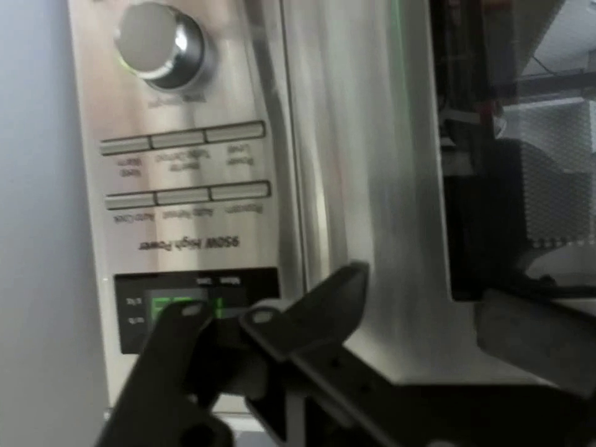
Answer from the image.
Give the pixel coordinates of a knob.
column 159, row 46
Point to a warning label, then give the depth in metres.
This image doesn't seem to have a warning label in it.
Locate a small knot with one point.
I can't answer that: there isn't a small knot in the photo.
